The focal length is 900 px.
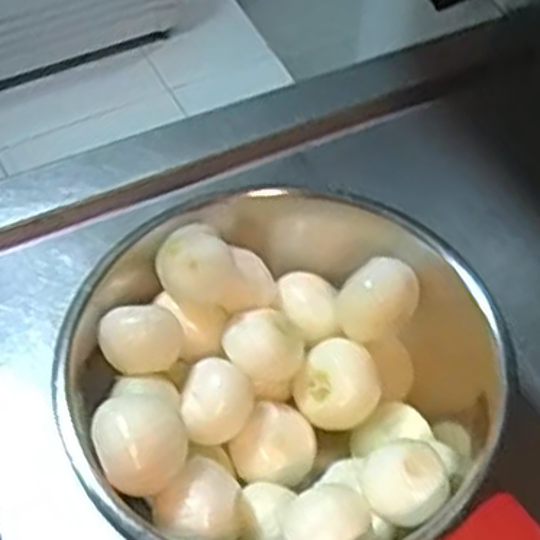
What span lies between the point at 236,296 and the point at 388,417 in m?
0.132

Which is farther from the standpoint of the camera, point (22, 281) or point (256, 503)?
point (22, 281)

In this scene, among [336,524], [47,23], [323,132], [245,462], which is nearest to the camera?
[336,524]

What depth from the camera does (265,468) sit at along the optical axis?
581 mm

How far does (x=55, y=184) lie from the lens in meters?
0.741

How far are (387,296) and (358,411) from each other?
0.079 m

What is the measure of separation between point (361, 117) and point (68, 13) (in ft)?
4.179

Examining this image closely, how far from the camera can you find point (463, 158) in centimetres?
77.5

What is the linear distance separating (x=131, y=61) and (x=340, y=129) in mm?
1403

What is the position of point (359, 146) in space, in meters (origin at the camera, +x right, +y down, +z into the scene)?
(0.078, -0.107, 0.781)

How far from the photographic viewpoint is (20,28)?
1855mm

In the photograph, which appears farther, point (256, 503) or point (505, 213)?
point (505, 213)

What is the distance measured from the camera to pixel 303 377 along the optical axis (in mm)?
586

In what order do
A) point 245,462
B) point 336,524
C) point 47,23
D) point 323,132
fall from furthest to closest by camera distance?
point 47,23 > point 323,132 > point 245,462 > point 336,524

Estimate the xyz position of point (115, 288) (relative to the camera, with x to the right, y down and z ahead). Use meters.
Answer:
(-0.103, 0.013, 0.598)

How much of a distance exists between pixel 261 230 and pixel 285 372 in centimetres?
12.1

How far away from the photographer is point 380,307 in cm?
59.3

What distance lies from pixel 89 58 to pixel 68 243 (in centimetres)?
141.2

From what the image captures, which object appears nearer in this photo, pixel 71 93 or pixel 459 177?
pixel 459 177

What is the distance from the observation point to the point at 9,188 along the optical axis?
736mm

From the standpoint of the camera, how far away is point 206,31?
85.11 inches

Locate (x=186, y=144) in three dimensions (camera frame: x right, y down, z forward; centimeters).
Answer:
(-7.2, -10.8, 77.4)

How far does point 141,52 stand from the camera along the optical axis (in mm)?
2097
